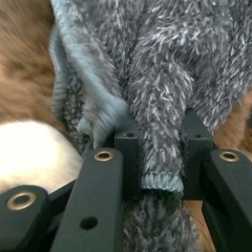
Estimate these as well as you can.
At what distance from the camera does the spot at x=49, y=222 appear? approx. 6.5 centimetres
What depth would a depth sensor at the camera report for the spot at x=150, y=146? approx. 8.5 centimetres
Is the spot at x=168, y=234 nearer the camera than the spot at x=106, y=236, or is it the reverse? the spot at x=106, y=236
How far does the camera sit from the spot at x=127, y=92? approx. 10.1 centimetres
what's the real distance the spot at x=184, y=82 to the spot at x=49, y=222 approx. 7.2 centimetres
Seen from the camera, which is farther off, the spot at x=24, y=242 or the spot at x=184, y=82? the spot at x=184, y=82
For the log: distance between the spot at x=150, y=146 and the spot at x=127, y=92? approx. 2.9 centimetres
